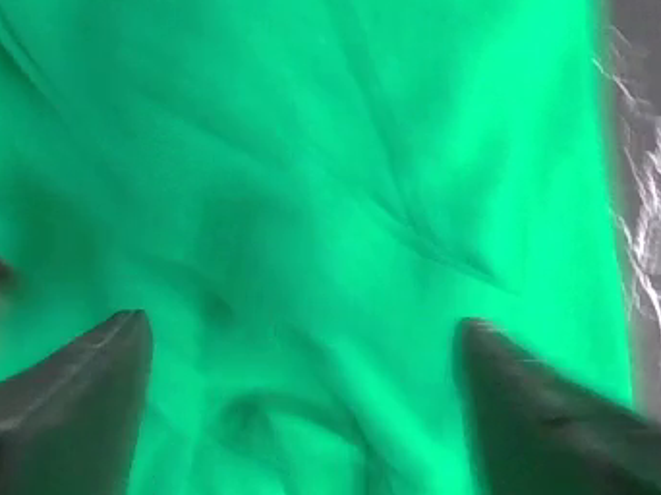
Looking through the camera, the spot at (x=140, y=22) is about 197 millimetres away.
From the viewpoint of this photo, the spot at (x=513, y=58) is 241 millimetres away.
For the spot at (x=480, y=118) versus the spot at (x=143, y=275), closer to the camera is the spot at (x=143, y=275).
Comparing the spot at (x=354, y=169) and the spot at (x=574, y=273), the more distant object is the spot at (x=574, y=273).
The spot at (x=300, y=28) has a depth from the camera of 214 millimetres.
